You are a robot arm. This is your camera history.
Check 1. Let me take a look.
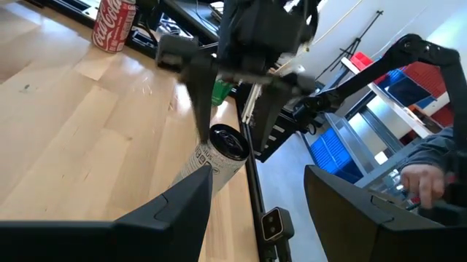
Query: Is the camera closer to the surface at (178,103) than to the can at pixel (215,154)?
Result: Nope.
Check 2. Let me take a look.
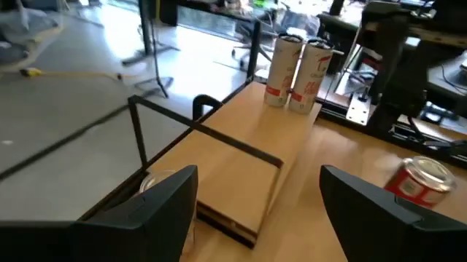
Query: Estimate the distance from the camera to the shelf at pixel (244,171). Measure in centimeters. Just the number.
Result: 39.5
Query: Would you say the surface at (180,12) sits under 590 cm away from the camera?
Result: Yep.
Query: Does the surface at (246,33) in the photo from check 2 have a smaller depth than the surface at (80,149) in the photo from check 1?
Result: Nope.
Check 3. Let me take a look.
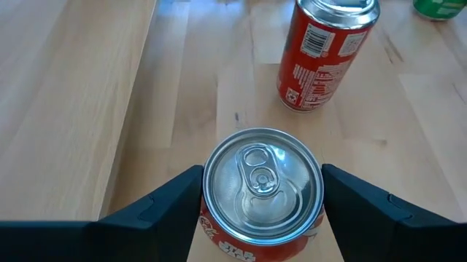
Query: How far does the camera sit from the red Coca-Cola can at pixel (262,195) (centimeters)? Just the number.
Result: 9.9
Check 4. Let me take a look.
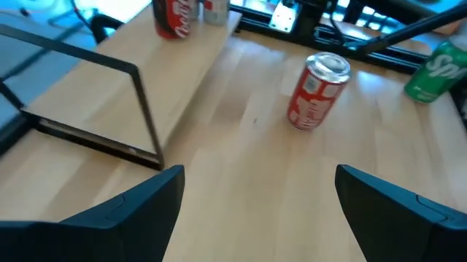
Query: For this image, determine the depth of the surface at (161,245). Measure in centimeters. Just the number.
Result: 8.4
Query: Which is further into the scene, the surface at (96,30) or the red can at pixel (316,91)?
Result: surface at (96,30)
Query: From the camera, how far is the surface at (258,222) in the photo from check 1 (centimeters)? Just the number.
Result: 41.4
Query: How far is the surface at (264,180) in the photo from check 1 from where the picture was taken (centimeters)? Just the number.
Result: 199.1
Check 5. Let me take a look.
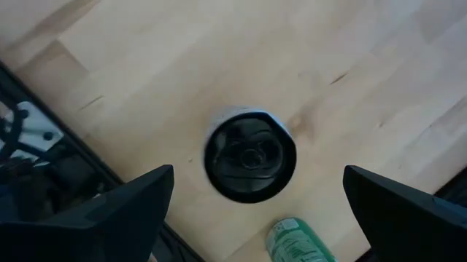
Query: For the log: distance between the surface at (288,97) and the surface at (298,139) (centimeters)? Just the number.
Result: 5.7
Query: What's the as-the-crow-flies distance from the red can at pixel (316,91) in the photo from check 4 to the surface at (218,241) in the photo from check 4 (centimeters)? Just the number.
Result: 23.7
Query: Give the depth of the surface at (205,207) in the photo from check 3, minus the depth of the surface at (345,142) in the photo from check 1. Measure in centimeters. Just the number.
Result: -246.7
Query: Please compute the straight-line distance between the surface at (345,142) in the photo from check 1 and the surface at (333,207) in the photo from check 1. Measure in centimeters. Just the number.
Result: 274.4
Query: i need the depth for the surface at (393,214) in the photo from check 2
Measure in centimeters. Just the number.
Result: 6.2
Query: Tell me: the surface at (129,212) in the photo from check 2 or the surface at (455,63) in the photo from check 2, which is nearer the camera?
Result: surface at (129,212) in the photo from check 2
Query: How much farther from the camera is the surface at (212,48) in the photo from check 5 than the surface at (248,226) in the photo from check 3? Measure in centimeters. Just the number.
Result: 18.1
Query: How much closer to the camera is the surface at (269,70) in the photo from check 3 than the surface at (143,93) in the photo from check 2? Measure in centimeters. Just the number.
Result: 194.8
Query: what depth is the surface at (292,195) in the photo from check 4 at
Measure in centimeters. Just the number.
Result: 33.4
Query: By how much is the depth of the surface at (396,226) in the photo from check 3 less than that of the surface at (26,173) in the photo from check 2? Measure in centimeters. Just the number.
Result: 136.1
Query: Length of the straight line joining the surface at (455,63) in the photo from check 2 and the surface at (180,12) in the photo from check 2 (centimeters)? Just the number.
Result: 377.7
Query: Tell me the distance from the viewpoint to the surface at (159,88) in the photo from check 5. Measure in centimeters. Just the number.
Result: 27.4
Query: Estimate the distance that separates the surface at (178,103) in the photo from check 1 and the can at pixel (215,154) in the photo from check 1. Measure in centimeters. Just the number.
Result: 32.8
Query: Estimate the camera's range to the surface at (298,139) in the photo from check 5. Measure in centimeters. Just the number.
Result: 30.8
